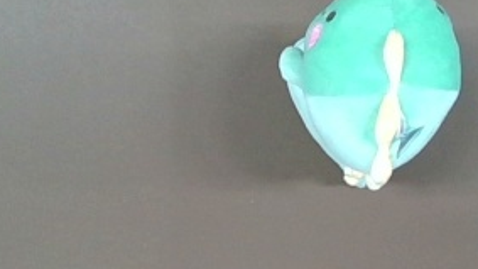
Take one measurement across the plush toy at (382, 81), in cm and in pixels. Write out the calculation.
Real size: about 10.6 cm
Edges: (321, 14), (432, 137)
Size in the image = sqrt((432 - 321)^2 + (137 - 14)^2) = 166 px
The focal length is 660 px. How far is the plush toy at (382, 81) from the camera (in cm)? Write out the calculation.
Depth = focal length * real size / size in the image = 660 * 10.6 / 166 = 42.1 cm
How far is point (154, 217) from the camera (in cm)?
59.6
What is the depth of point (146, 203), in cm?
59.3
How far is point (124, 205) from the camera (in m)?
0.594
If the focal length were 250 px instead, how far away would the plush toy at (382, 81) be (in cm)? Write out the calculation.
Depth = focal length * real size / size in the image = 250 * 10.6 / 166 = 16.0 cm
